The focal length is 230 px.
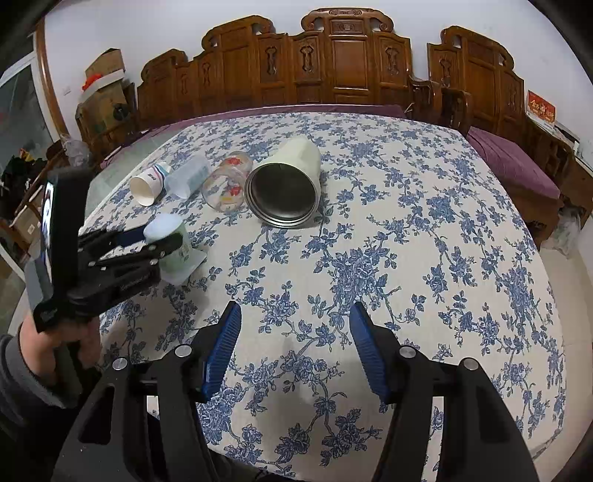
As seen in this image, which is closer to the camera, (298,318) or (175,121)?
(298,318)

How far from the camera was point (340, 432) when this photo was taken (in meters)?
0.14

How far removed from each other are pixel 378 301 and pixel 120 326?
31.1 centimetres

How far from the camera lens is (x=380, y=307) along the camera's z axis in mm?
209

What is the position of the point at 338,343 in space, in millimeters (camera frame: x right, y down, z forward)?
(39, 84, 191)

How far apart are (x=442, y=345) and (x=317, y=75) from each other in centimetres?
138.7

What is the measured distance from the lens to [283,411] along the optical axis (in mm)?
156

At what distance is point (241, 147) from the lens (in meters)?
0.49

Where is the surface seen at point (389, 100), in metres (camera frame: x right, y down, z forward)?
(0.524, -0.832, 0.992)

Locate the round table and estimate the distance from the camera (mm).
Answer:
[445,260], 232 mm

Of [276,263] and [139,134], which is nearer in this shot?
[276,263]

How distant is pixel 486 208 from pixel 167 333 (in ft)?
1.64

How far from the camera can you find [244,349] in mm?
196

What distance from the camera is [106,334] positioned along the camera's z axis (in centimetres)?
20.9

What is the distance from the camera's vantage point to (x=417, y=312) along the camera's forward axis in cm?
19.9

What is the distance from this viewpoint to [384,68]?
2.915ft

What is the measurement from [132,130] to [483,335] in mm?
2326

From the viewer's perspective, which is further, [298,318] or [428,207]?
[428,207]
